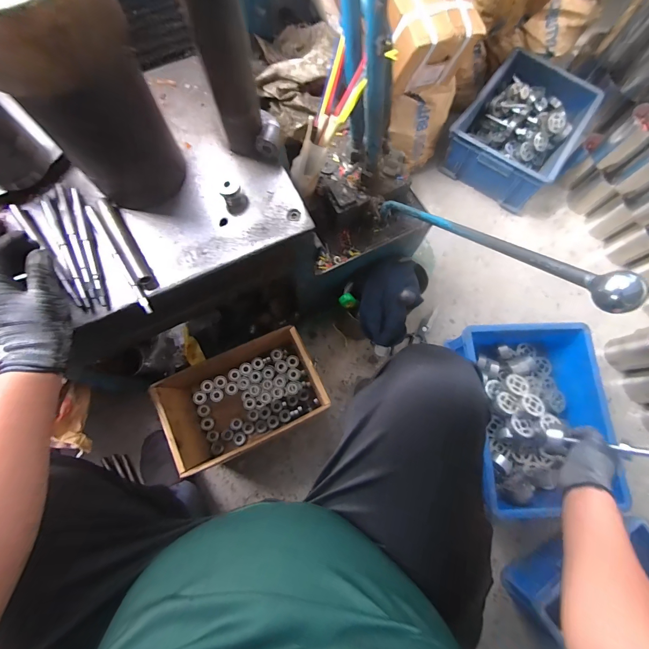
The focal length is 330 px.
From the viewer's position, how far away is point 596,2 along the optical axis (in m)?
0.958

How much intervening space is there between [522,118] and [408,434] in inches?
41.55

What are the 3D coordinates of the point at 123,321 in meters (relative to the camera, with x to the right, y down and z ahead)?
(-0.291, -0.005, 0.483)

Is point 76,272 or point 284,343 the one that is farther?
point 284,343

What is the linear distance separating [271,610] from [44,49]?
1.646ft

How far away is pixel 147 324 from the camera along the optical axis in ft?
1.781

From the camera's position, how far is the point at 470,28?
0.761 m

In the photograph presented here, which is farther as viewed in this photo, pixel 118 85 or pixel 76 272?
pixel 76 272

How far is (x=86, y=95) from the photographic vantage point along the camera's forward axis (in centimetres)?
33.3

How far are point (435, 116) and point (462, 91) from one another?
0.296m

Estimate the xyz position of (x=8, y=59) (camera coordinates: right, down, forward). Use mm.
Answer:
(-265, -221, 279)

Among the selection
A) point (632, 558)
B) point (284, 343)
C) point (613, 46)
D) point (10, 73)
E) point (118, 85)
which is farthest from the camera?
point (613, 46)

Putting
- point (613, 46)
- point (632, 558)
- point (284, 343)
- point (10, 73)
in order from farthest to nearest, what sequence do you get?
point (613, 46) → point (284, 343) → point (632, 558) → point (10, 73)

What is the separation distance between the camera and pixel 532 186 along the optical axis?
3.046 ft

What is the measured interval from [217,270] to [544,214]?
1044 mm

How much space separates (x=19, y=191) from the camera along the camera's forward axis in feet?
1.542

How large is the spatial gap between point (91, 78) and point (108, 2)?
0.064 m

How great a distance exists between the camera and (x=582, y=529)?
0.458 metres

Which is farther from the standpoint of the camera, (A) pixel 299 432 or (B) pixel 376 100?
(A) pixel 299 432

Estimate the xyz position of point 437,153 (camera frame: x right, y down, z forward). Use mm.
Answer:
(364, -550, 1074)

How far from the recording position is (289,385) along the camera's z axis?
82.1 centimetres

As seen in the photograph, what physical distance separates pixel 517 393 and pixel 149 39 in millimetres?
1027

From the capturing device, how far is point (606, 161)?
919 mm
